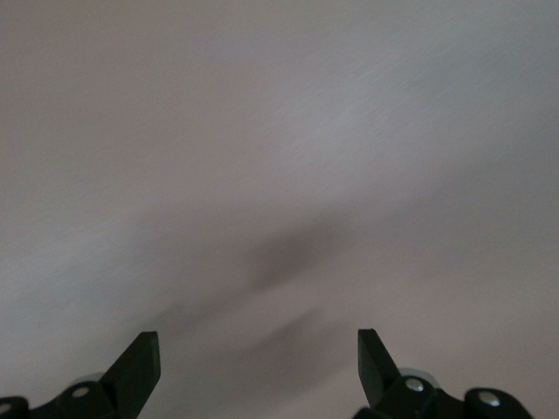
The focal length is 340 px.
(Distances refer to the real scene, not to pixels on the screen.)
Let me check the distance from the spot at column 58, row 351 to the spot at column 155, row 267. Use a full sentence. The straight-line distance between the spot at column 58, row 351 and the spot at column 155, row 267 is 3.3 inches.
Based on this photo, what's the distance between the spot at column 248, row 95 and the spot at column 534, row 319? Use a full sentence. The spot at column 248, row 95 and the spot at column 534, row 319 sit about 9.3 inches from each other.
From the viewpoint of this shot, is the spot at column 293, row 127 under 5 inches away? Yes or no? No.
In three-dimensional space, how far apart are the spot at column 438, row 188 and the spot at column 247, row 18? Use a full sentence. Measured in 3D, the distance from the spot at column 438, row 188 to the spot at column 247, row 18 is 6.0 inches.
Does the spot at column 248, row 95 lie beyond 4 inches of the camera? Yes or no? Yes.
